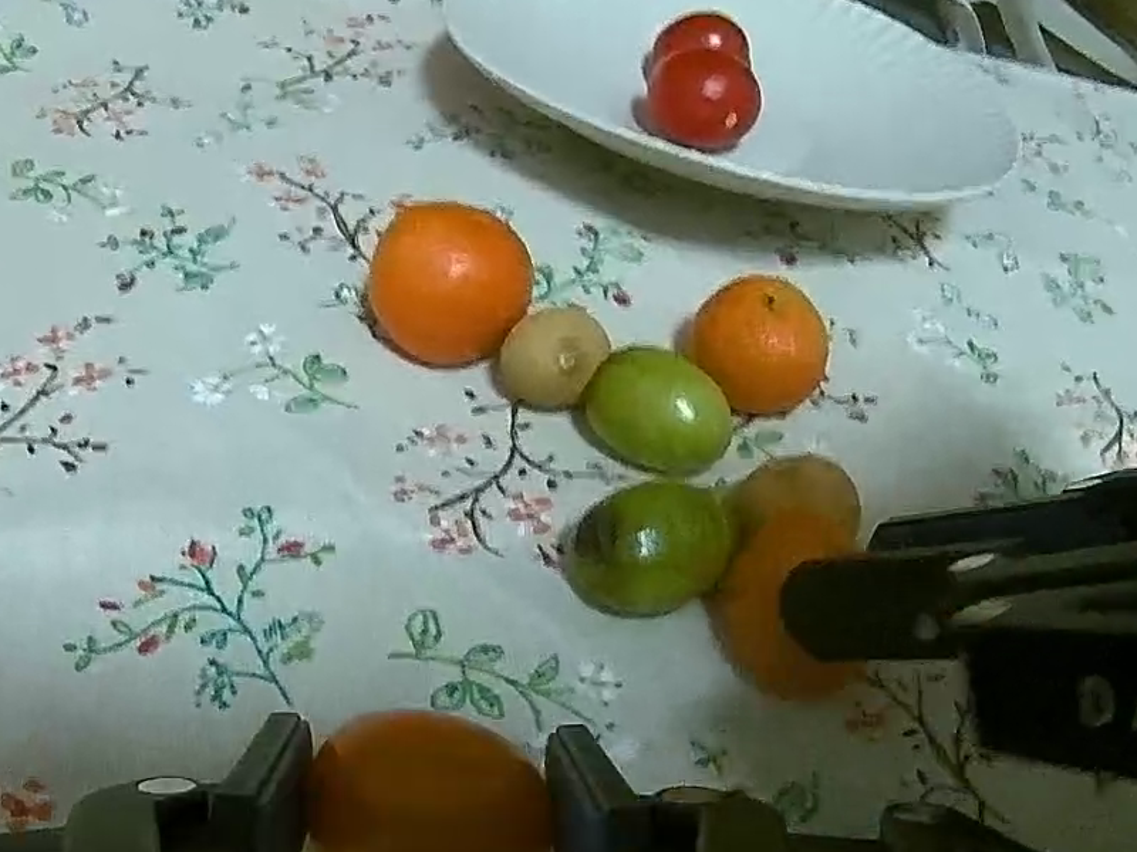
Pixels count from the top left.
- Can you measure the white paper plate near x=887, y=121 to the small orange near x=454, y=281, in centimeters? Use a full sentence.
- As the crow flies, the white paper plate near x=887, y=121 to the small orange near x=454, y=281 is 22.5 cm.
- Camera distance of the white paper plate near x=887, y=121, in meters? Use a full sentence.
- Relative to the camera, the white paper plate near x=887, y=121 sits at a depth of 0.366 m.
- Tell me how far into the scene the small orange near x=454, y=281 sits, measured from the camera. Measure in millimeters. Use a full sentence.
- In camera coordinates, the small orange near x=454, y=281 has a depth of 256 mm.
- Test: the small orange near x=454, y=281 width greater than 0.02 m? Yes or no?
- Yes
